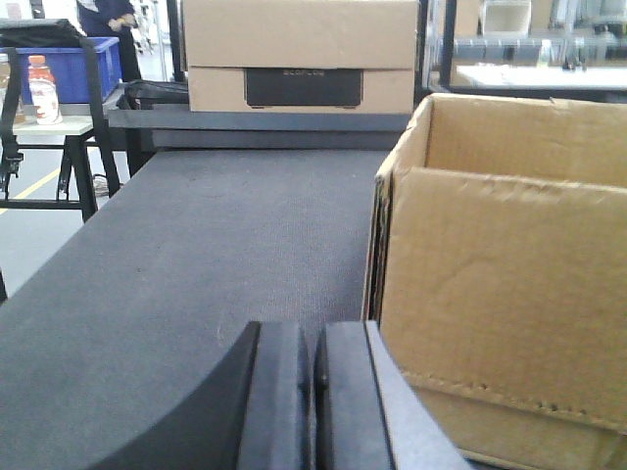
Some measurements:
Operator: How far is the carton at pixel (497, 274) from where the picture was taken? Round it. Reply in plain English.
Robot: About 1 ft from the camera.
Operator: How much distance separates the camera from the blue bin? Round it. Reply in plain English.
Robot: Its depth is about 5 ft.
